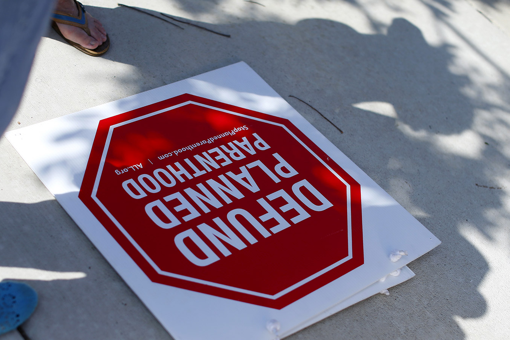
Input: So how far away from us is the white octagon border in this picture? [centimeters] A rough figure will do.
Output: 88 centimetres.
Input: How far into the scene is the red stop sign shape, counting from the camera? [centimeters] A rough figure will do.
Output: 96 centimetres.
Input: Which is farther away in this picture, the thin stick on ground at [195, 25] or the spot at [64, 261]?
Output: The thin stick on ground at [195, 25].
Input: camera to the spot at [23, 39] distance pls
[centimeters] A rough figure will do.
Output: 65 centimetres.
